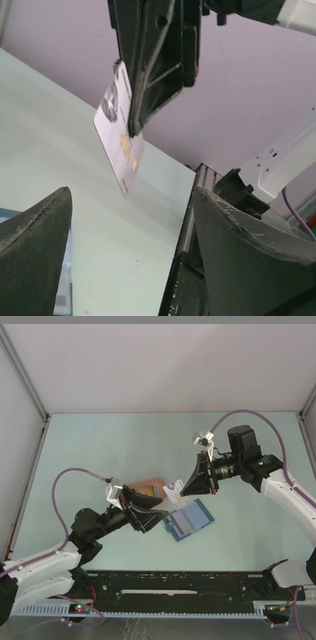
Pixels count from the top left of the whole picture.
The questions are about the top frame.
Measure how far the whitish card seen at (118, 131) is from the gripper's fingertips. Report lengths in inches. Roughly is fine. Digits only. 2
